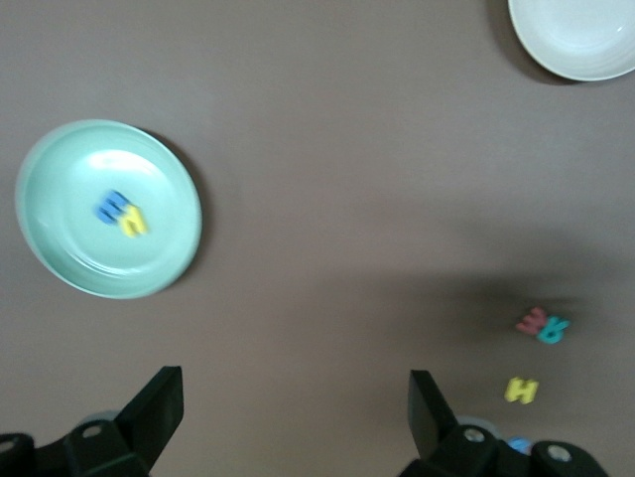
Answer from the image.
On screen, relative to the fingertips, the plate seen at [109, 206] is higher.
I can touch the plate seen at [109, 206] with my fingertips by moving 23 centimeters to the left, 8 centimeters up and 28 centimeters forward.
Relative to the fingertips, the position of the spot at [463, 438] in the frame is lower.
